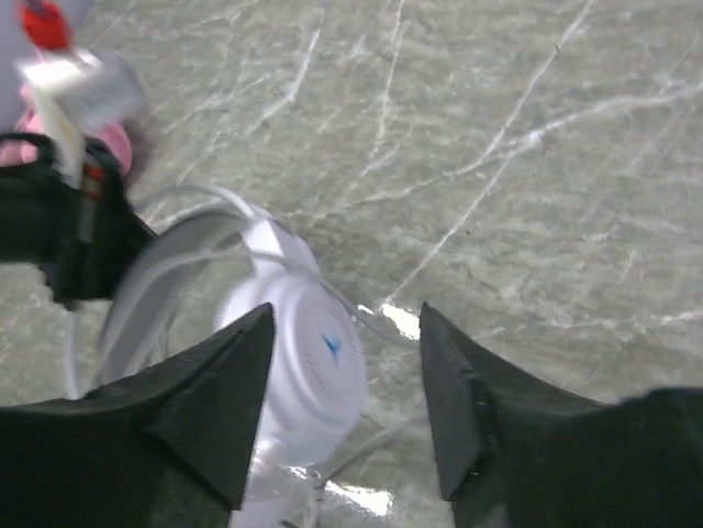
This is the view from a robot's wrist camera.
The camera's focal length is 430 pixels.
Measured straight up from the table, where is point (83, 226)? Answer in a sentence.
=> Its height is 0.173 meters.
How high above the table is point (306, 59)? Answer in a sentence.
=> Its height is 0.000 meters.
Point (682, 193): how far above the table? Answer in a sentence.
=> Its height is 0.000 meters.
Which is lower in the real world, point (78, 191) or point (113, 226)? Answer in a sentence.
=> It's point (113, 226).
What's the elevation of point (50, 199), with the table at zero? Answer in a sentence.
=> It's 0.188 meters up.
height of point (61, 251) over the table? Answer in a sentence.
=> Its height is 0.174 meters.
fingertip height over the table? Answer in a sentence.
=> The drop is 0.207 meters.
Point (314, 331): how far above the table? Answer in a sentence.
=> It's 0.137 meters up.
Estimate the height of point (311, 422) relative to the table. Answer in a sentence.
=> It's 0.136 meters up.
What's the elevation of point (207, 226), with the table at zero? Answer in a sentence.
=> Its height is 0.129 meters.
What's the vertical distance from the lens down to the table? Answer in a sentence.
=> It's 0.343 meters up.
